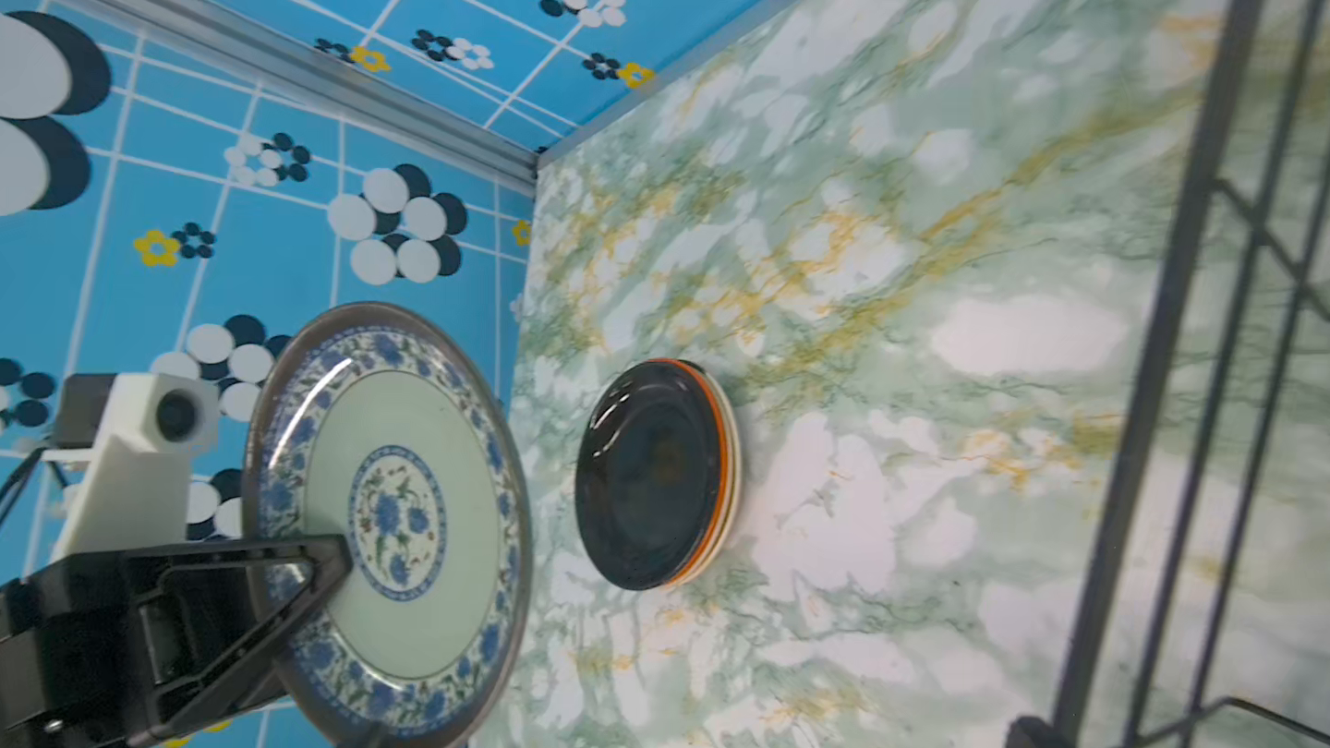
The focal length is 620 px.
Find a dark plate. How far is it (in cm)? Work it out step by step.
Position in the image: (649, 452)
Edge pixels: (646, 589), (651, 361)
Apparent size = sqrt((651 - 646)**2 + (589 - 361)**2) = 228 px
True size ~ 14.9 cm
Distance from the camera = focal length * true size / apparent size = 620 * 14.9 / 228 = 40.5 cm
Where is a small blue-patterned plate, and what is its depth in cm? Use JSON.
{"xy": [379, 444], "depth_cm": 23.5}
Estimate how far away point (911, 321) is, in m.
0.327
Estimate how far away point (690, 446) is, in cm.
41.6
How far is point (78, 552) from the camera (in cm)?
24.6
